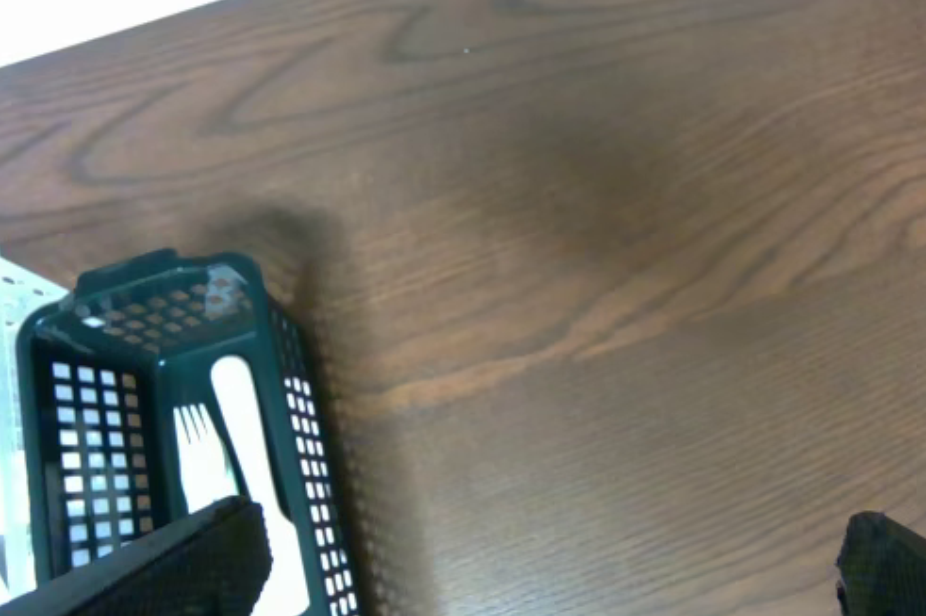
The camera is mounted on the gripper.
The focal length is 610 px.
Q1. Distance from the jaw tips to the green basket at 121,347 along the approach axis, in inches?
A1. About 9.6 inches, forward only.

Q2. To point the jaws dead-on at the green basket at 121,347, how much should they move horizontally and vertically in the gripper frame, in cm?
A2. Move the gripper 25.1 centimetres to the left and 8.6 centimetres down.

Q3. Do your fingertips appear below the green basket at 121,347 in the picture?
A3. Yes.

